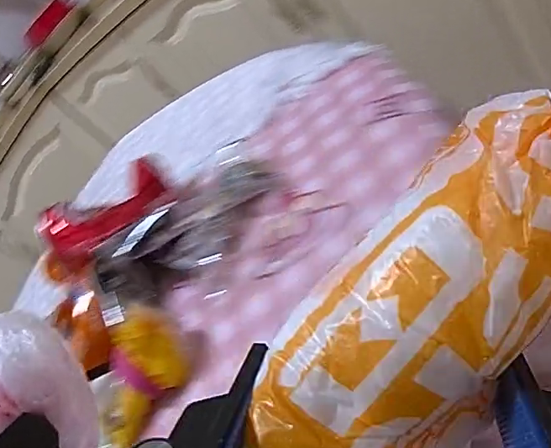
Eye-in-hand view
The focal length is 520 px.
### How far back from the lens is the point at [49, 181]? I need it in centimetres. Tell me briefly.
133.4 centimetres.

### How far apart are the point at [333, 441] and the point at [232, 363] in real space, point to point? I need it in centimetres. Tell me briefly.
My estimate is 15.6 centimetres.

### What distance is the point at [506, 240] from the camera at? I need it in centimetres. Tell me briefly.
I'd say 8.6 centimetres.

### 7 centimetres — is the point at [333, 441] closer than that to the camera? Reply YES or NO.
NO.

### Need the closer of the point at [405, 150] and the point at [233, 133] to the camera. Tell me briefly.
That would be the point at [405, 150].

### What's the distance to the point at [345, 178] from the camera position? I need it in centimetres. Tell me briefly.
The camera is 25.8 centimetres from the point at [345, 178].

### How long would a straight line from the point at [233, 133] to the point at [405, 150] be? I need it in centimetres. Tell me briefly.
About 17.3 centimetres, straight-line.

### what is distance of the point at [232, 363] to the camera
I need it in centimetres. Tell me briefly.
Roughly 24.1 centimetres.

